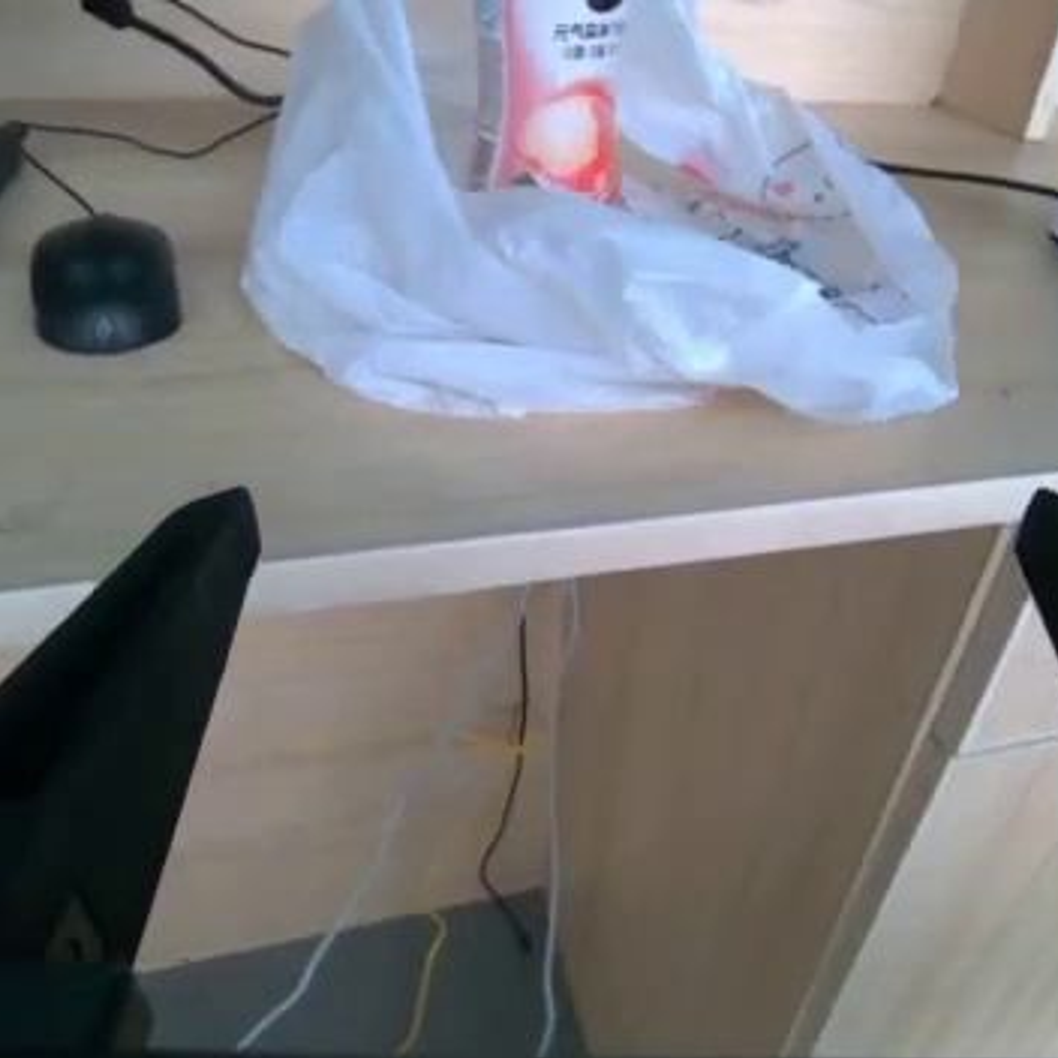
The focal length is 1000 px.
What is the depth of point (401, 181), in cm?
35.6
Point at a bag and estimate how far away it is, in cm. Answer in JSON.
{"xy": [509, 302], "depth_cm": 32.8}
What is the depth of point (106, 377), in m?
0.353
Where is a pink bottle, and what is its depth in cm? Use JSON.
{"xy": [569, 49], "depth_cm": 37.5}
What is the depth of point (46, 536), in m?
0.277
